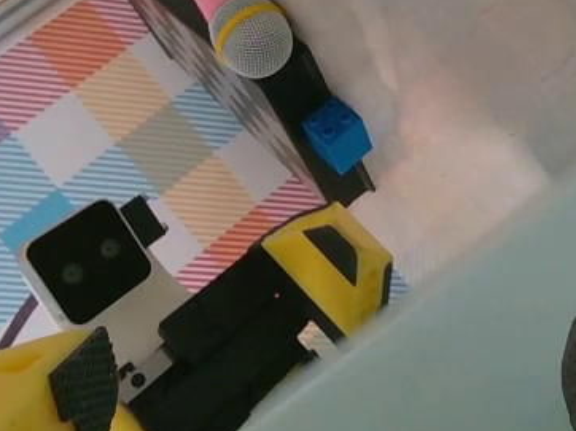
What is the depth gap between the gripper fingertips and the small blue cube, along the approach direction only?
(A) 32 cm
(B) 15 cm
A

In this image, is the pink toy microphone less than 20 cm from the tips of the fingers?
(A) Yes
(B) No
B

